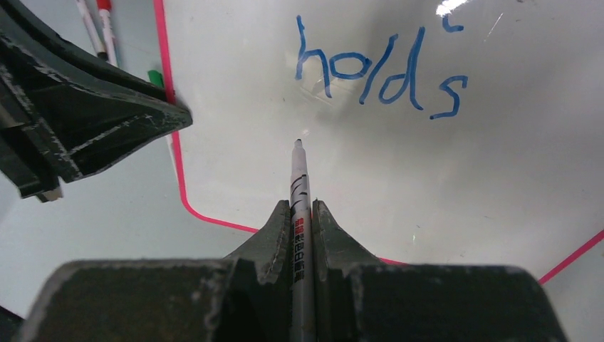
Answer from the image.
Input: Give the 3D distance separating the spot at x=422, y=146 and the spot at x=278, y=268. Answer in a sentence.
Output: The straight-line distance between the spot at x=422, y=146 and the spot at x=278, y=268 is 6.8 inches.
Input: Need the farther of the spot at x=559, y=126 and the spot at x=278, y=268 from the camera. Answer in a sentence.
Output: Comparing the spot at x=559, y=126 with the spot at x=278, y=268, the object at greater depth is the spot at x=559, y=126.
Input: Distance between the spot at x=552, y=148 and the spot at x=278, y=234 please
Answer in a sentence.
Output: Going straight from the spot at x=552, y=148 to the spot at x=278, y=234 covers 8.0 inches.
Input: Tell me how far into the scene the spot at x=199, y=218 sits, measured from the camera. Answer in a sentence.
Output: The spot at x=199, y=218 has a depth from the camera of 11.8 inches.
Input: Tell me the distance from the viewpoint to the spot at x=422, y=146. Answer in a sentence.
Output: The image puts the spot at x=422, y=146 at a depth of 8.4 inches.
Input: Which is farther out, the spot at x=278, y=234 or the spot at x=389, y=174? Answer in a sentence.
Output: In this photo, of the spot at x=278, y=234 and the spot at x=389, y=174, the more distant one is the spot at x=389, y=174.
Input: What's the camera's distance to the spot at x=552, y=148? Answer in a sentence.
Output: In camera coordinates, the spot at x=552, y=148 has a depth of 7.9 inches.
